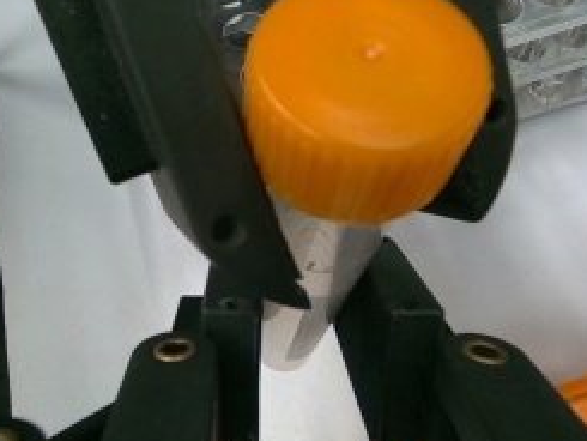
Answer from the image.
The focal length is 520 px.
How far is the orange cap at x=367, y=94 located from the point at x=147, y=243?
(1) 21.7 cm (2) 12.9 cm
Answer: 1
quick q: the orange cap at x=367, y=94 farther from cam than the point at x=530, y=32?
(1) Yes (2) No
Answer: 2
what is distance of the point at x=8, y=274 to the camera
(1) 48.1 cm (2) 24.3 cm
Answer: 2
Q: distance between the point at x=3, y=365 and the point at x=530, y=32?
(1) 69.8 cm (2) 35.0 cm
Answer: 2
